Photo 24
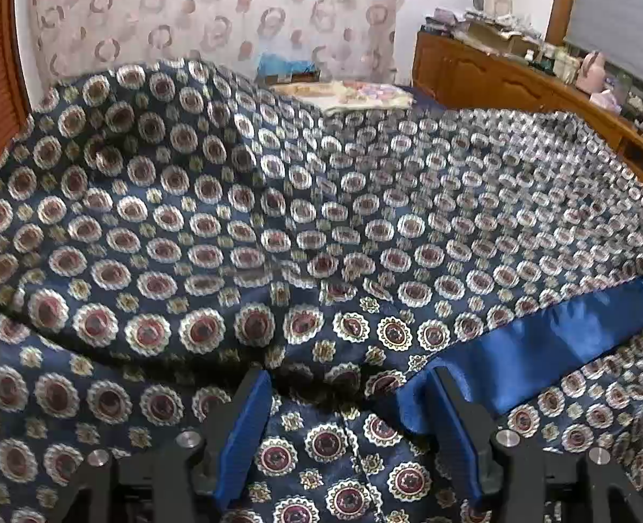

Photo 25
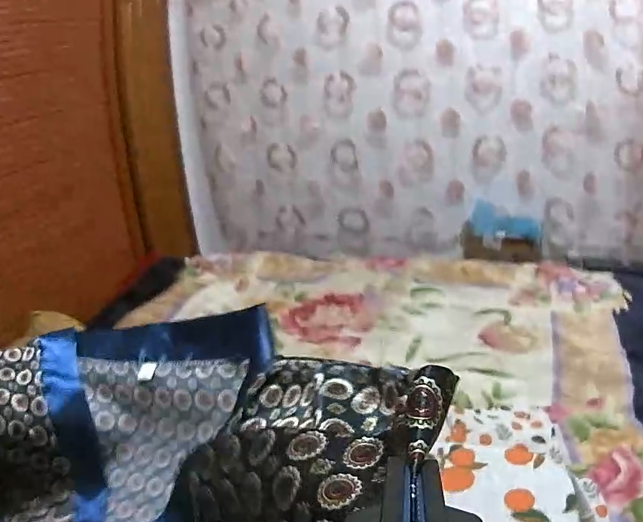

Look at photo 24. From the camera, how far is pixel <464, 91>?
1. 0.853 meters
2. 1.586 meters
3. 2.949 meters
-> 2
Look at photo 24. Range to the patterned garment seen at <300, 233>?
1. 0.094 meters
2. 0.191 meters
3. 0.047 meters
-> 2
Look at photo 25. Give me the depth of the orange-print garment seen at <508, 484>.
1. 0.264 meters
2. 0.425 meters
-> 1
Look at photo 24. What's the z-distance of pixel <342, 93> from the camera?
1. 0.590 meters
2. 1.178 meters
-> 2
